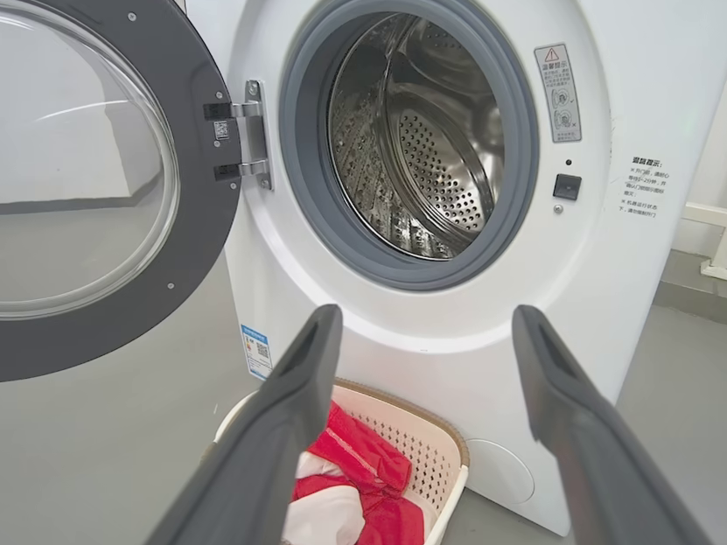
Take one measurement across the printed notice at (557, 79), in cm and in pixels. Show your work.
Real size ≈ 8.1 cm
Edges: (550, 46), (570, 141)
Size in the image = √((570 − 550)² + (141 − 46)²) = 97 px
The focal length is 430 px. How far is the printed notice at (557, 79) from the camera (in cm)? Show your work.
Distance = focal length × real size ÷ size in the image = 430 × 8.1 ÷ 97 = 35.9 cm
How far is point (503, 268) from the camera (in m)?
0.47
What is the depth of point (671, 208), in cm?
34.7
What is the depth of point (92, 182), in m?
0.45
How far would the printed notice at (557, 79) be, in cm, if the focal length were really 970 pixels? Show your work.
Distance = focal length × real size ÷ size in the image = 970 × 8.1 ÷ 97 = 81.0 cm
